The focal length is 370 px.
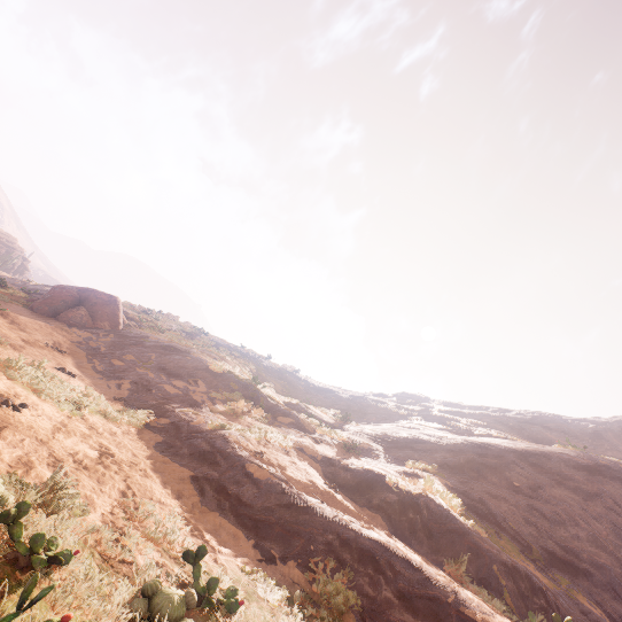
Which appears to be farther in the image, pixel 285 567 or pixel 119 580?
pixel 285 567

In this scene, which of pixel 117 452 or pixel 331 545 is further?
pixel 117 452

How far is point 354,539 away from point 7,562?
17.0 feet

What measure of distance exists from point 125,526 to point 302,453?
7052 mm

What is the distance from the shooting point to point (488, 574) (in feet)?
24.6

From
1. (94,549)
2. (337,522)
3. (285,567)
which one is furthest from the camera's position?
(337,522)

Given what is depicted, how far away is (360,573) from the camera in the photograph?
581 centimetres

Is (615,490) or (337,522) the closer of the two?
(337,522)

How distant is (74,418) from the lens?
7.50 meters

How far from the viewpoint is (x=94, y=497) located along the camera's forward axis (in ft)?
16.3

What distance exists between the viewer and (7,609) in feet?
7.83

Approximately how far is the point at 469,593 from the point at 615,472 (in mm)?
12481

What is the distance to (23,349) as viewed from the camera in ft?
36.4

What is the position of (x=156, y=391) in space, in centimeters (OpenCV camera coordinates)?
(-525, 284, 1287)

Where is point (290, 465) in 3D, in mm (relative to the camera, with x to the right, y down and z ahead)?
(-499, 4103, 9585)

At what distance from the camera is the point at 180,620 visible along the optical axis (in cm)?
329

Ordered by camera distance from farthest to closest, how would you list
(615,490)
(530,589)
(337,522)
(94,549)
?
1. (615,490)
2. (530,589)
3. (337,522)
4. (94,549)

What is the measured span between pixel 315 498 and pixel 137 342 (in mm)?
14037

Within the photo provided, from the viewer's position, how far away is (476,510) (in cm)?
1035

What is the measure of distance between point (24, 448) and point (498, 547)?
9.65 meters

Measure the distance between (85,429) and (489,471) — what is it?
1289cm

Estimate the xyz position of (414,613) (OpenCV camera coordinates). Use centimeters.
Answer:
(154, 448, 520)

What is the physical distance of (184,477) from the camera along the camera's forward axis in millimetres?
7472
